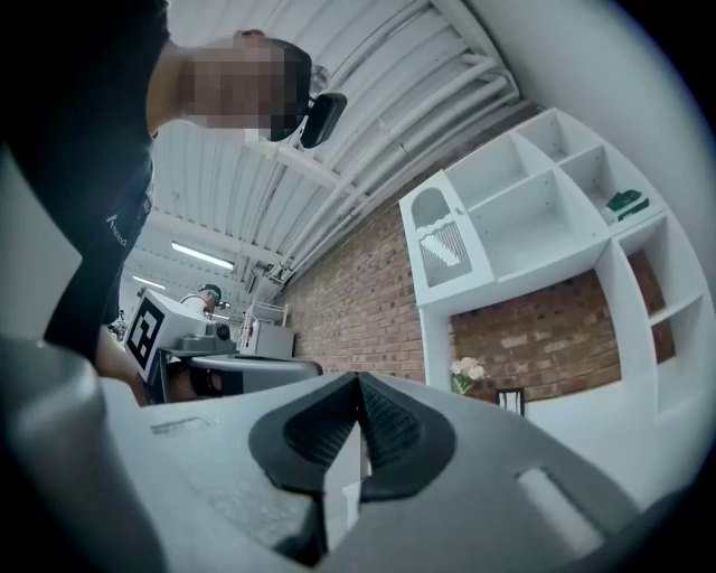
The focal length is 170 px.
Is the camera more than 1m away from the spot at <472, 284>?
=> nope
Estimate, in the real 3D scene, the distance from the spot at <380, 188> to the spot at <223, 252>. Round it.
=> 3.5m
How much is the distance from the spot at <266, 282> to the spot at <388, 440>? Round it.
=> 4.1m
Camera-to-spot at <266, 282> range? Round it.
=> 3.6m
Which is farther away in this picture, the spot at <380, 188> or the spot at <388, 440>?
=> the spot at <380, 188>
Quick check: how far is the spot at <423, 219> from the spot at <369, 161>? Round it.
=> 0.9m
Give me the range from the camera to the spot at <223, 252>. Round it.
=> 3.0m
